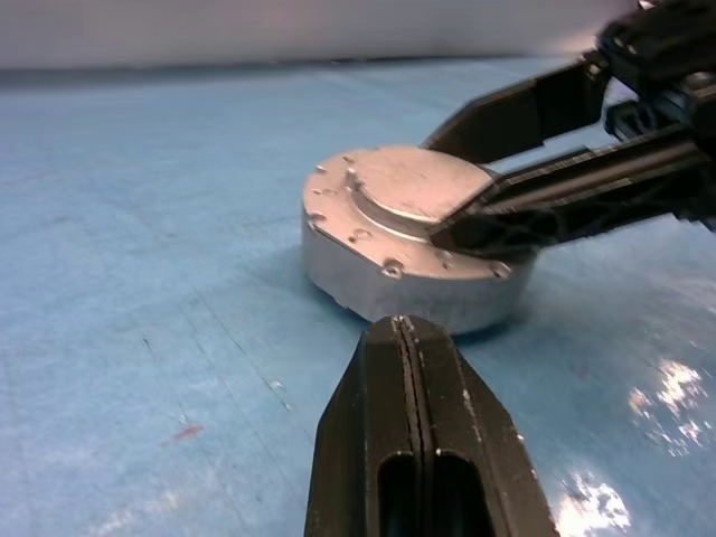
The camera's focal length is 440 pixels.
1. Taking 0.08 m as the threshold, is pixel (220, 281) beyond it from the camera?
yes
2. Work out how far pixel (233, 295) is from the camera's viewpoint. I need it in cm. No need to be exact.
17 cm
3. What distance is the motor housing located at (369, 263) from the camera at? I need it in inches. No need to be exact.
5 in
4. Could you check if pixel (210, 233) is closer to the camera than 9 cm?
no
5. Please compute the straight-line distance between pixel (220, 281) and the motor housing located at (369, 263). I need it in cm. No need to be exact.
7 cm
